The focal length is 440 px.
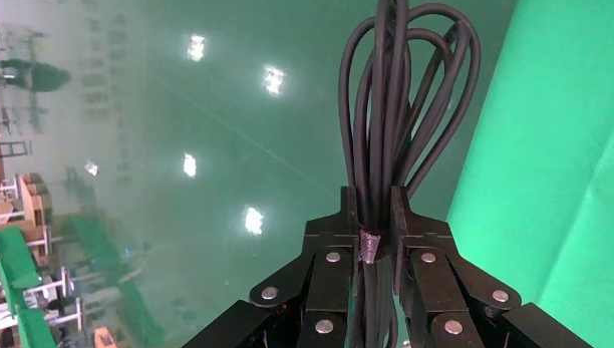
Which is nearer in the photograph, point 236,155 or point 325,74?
point 325,74

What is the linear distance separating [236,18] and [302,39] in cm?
16.5

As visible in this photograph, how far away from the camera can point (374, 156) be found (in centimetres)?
16.1

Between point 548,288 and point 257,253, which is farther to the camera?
point 257,253

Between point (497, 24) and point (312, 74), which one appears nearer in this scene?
point (497, 24)

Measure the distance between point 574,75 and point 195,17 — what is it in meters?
0.650

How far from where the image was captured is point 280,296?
4.21 inches

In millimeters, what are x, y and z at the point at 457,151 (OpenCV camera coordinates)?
(155, -23, 436)

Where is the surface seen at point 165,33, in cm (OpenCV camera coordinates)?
(-27.8, -27.7, 90.7)

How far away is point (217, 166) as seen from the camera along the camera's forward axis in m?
0.829

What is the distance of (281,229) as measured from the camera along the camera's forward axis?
69.9cm

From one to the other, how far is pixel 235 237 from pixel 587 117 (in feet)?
2.041

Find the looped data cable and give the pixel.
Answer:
(395,99)

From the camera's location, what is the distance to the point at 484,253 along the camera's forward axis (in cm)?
42.8

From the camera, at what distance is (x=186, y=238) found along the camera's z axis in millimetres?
996

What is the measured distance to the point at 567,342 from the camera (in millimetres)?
85

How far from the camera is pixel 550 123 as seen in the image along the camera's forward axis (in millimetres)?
363

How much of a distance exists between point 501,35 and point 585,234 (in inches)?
7.56
